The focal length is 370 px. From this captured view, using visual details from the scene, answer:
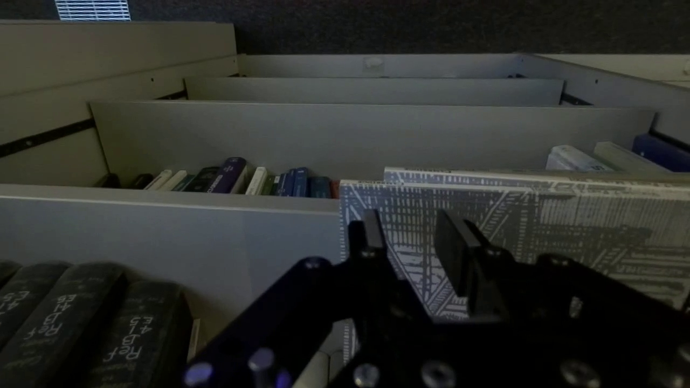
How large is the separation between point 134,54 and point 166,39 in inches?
5.74

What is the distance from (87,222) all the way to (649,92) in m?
0.777

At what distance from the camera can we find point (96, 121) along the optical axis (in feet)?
2.281

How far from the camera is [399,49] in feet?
4.291

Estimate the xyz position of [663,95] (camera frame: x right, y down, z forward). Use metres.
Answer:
(0.489, -0.148, 0.557)

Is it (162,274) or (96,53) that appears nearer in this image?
(162,274)

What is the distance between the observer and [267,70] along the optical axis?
1328mm

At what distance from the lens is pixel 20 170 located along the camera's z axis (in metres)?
0.562

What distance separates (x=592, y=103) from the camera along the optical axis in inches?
29.41

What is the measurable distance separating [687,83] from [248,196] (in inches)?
58.73

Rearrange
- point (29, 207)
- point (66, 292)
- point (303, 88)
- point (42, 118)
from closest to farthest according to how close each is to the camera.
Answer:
point (66, 292) < point (29, 207) < point (42, 118) < point (303, 88)

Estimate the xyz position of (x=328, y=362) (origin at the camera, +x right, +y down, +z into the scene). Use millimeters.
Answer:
(-9, 143, 310)

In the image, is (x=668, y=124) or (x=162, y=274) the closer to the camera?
(x=162, y=274)

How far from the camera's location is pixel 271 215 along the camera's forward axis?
0.268 meters

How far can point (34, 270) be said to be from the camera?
0.302 m

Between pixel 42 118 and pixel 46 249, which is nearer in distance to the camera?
pixel 46 249

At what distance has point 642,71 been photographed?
1.164m

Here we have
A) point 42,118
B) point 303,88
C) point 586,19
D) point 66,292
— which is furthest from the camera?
point 586,19

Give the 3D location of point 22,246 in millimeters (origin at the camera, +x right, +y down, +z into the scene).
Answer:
(-269, 44, 313)

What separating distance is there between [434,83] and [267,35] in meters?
0.738

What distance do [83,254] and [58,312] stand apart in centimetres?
6.7

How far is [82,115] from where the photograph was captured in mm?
677

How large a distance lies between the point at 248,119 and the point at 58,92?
1.067 ft
